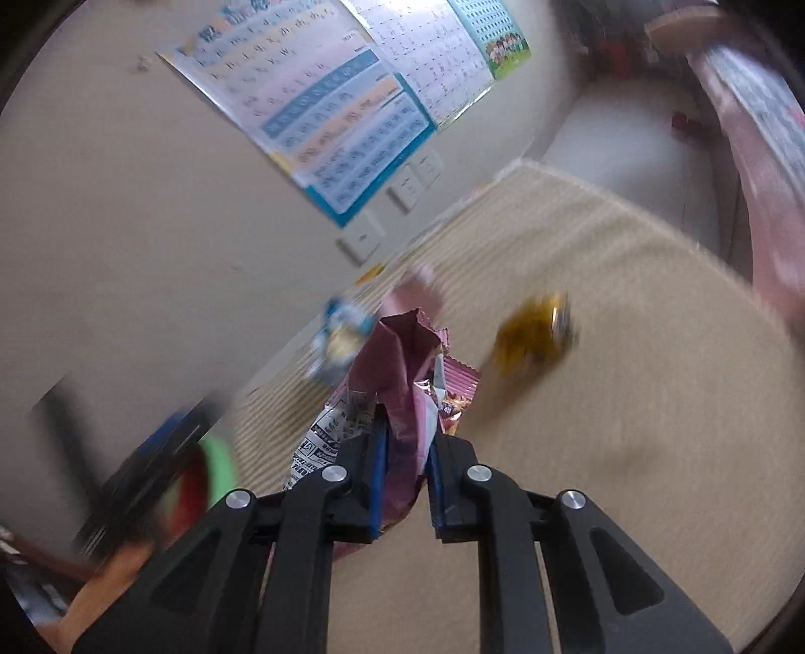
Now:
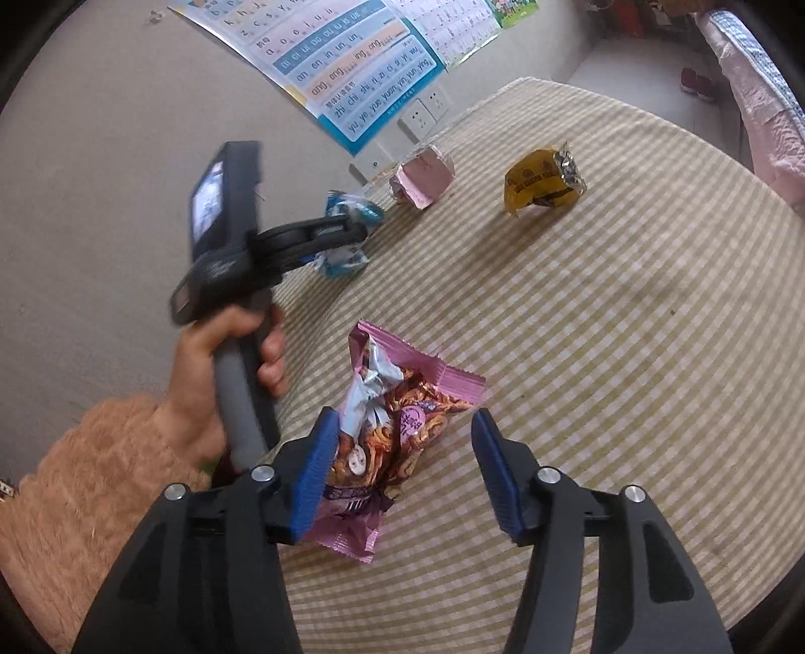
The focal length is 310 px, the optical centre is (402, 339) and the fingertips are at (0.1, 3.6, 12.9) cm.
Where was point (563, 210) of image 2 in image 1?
[553, 361]
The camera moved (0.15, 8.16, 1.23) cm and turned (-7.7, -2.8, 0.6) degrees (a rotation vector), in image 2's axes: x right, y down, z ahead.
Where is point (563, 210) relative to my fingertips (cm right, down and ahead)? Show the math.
Match in image 1: (553, 361)
Lens distortion: too large to triangulate
Estimated depth ≈ 18.6 cm
Right of the camera ≈ 11.5 cm
Down from the camera ≈ -9.3 cm
Offset = (right, down, depth) − fingertips = (11.5, -9.3, 18.6) − (0.1, 3.6, 12.9) = (11.4, -12.9, 5.7) cm
Between the fingers? no
